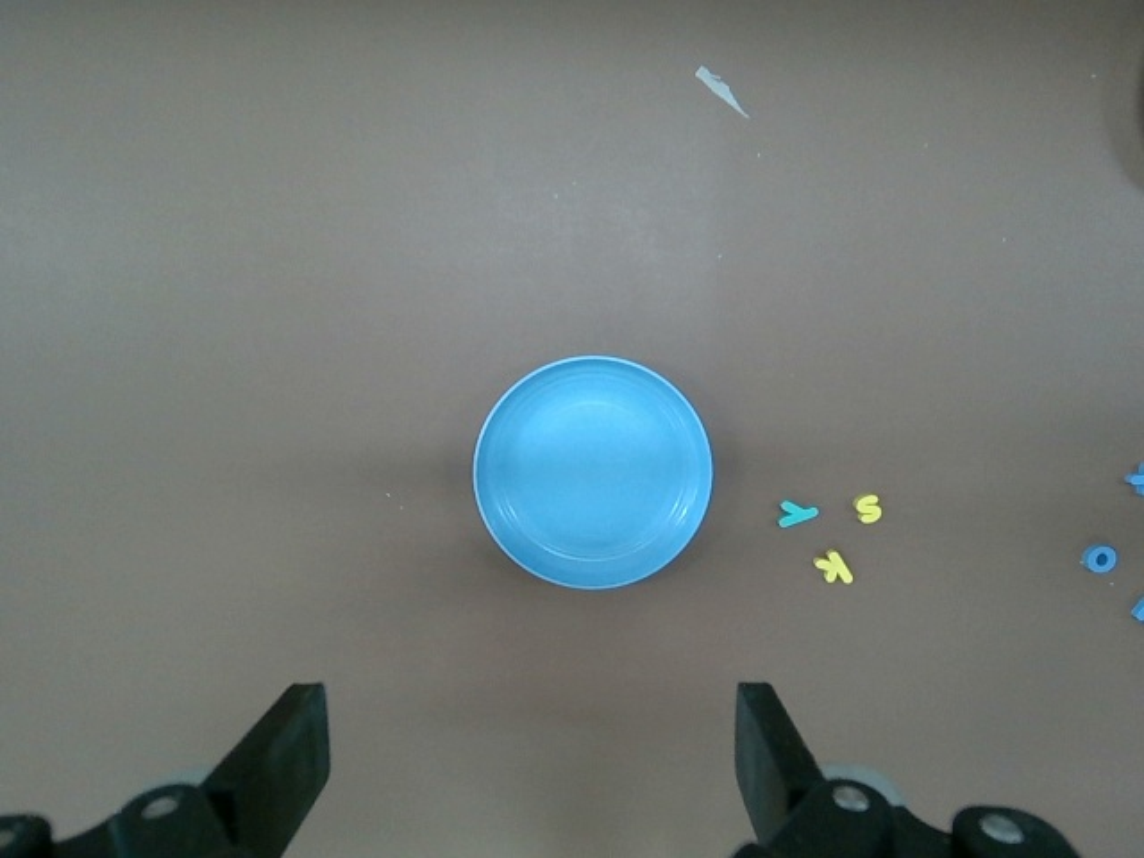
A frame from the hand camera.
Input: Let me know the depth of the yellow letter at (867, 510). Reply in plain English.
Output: That's 23.7 inches.
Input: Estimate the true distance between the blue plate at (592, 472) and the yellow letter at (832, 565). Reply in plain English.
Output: That's roughly 9.0 inches.
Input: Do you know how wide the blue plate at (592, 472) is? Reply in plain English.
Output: 7.8 inches
